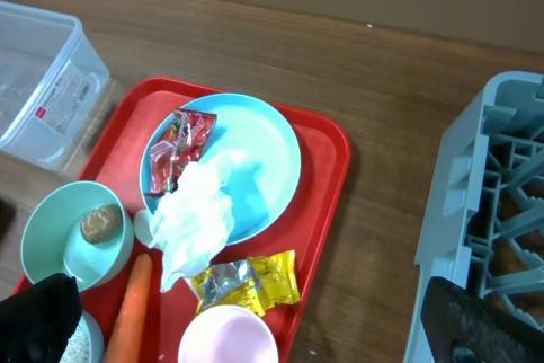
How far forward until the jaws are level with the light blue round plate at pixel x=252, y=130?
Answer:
34.0 centimeters
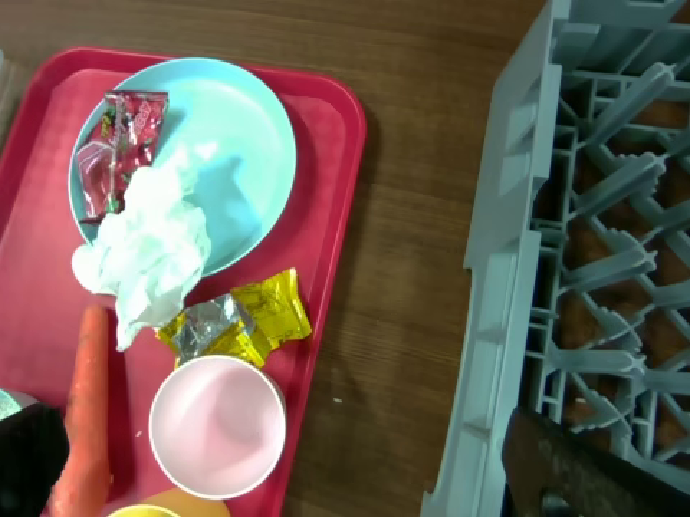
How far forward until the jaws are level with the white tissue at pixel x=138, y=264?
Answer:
21.5 centimeters
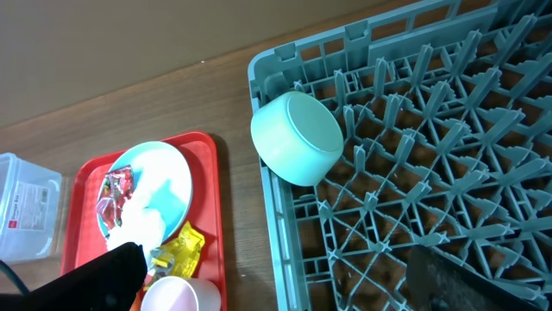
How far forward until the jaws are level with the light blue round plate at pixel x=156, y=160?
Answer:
36.7 centimeters
